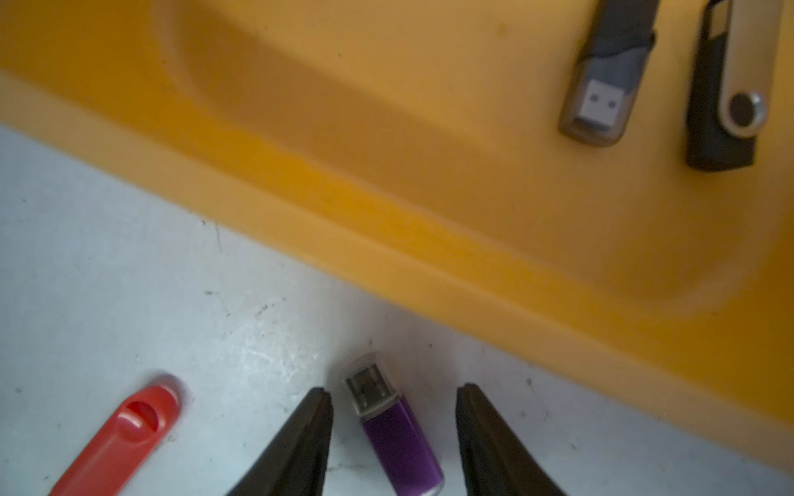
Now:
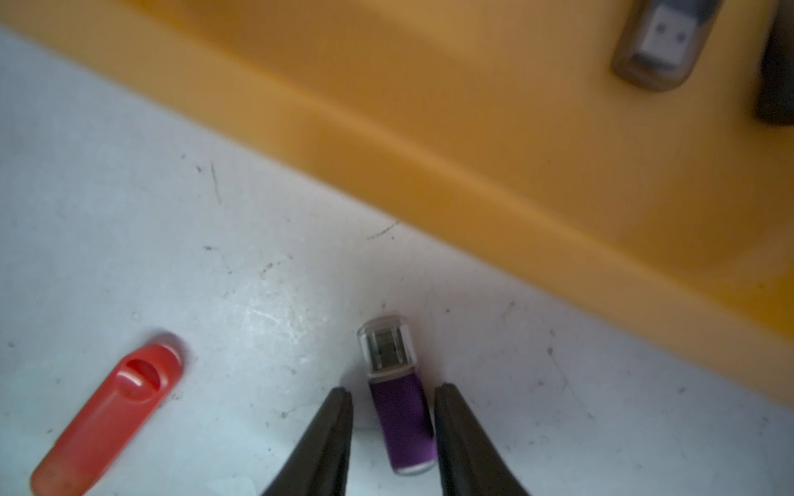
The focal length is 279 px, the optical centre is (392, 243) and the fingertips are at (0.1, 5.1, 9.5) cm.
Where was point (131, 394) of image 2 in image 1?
[130, 436]
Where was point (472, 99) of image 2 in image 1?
[443, 156]
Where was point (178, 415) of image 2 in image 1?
[173, 457]
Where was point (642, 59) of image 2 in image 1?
[582, 122]
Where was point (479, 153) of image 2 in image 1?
[451, 202]
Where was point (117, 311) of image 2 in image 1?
[121, 355]
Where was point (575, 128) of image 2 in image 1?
[533, 178]
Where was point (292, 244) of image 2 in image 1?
[285, 286]
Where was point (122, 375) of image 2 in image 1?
[122, 417]
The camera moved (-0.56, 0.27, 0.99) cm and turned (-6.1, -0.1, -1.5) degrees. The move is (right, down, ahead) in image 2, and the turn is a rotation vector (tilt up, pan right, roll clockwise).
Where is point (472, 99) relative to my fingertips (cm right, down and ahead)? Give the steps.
Same point in image 1: (443, 156)
Lens distortion: small, but non-square pixels can throw off triangulation
Depth ≈ 8.3 cm
Right of the camera ≈ 2.4 cm
Down from the camera ≈ -4.0 cm
Offset = (right, down, depth) − fingertips = (2.4, -4.0, 8.3) − (0.1, 5.1, 9.5) = (2.3, -9.1, -1.2) cm
Would closing now pinch that exact spot? no
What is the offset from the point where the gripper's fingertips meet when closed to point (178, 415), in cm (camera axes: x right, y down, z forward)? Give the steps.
Same point in image 1: (173, 457)
Lens distortion: small
With the camera's turn undone = (173, 457) rotated by (6.1, 0.1, 1.5) degrees = (184, 408)
Parallax in y = 408 − 415 = -7 px, too small to triangulate
Depth ≈ 9.7 cm
Right of the camera ≈ -7.5 cm
Down from the camera ≈ 5.6 cm
Offset = (right, down, depth) − fingertips = (-7.5, 5.6, 9.7) − (0.1, 5.1, 9.5) = (-7.6, 0.5, 0.2) cm
Would closing now pinch that exact spot? no
